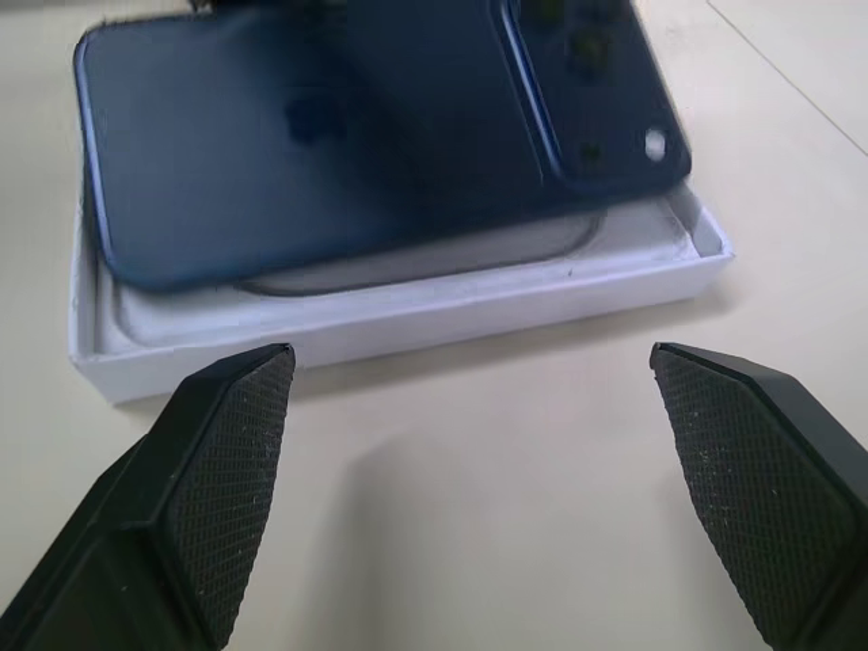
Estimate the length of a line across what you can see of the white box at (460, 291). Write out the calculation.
True size ≈ 18.1 cm
Edges: (69, 307), (710, 282)
Apparent size = √((710 - 69)² + (307 - 282)²) = 641 px
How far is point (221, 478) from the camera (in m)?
0.07
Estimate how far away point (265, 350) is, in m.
0.09
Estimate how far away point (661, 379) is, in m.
0.10
